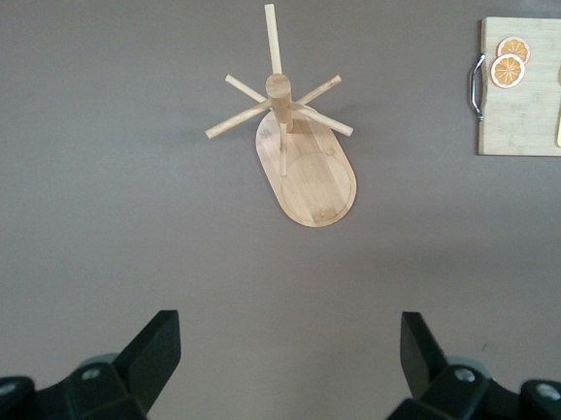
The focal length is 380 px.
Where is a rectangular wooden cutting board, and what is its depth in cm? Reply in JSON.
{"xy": [520, 123], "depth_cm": 65.5}
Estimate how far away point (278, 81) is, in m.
0.363
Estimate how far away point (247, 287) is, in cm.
65.7
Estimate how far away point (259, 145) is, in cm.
63.8
